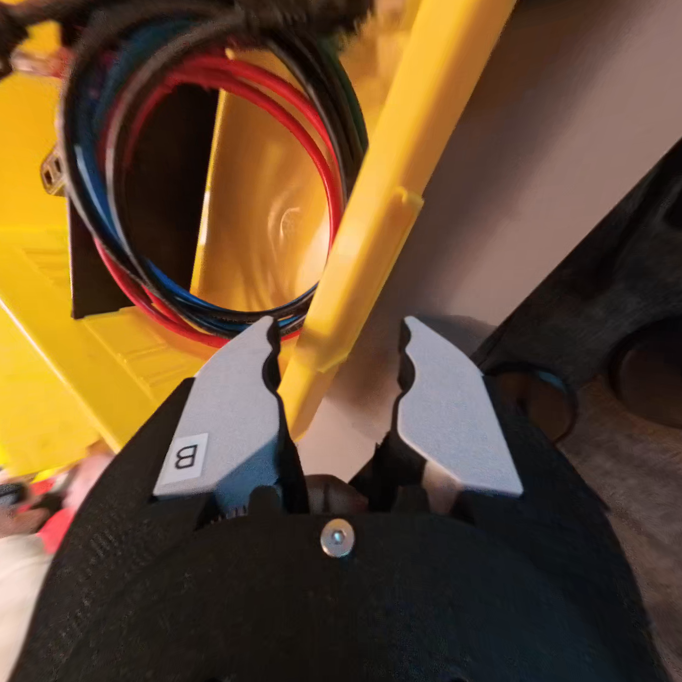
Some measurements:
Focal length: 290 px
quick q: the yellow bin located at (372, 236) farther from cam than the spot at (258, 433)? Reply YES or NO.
YES
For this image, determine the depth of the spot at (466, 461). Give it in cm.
6.6 cm
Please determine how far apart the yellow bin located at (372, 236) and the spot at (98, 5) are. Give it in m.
0.127 m
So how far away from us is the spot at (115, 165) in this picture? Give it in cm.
12.3 cm
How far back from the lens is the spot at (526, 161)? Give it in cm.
11.3 cm
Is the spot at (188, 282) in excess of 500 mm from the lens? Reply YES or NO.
NO
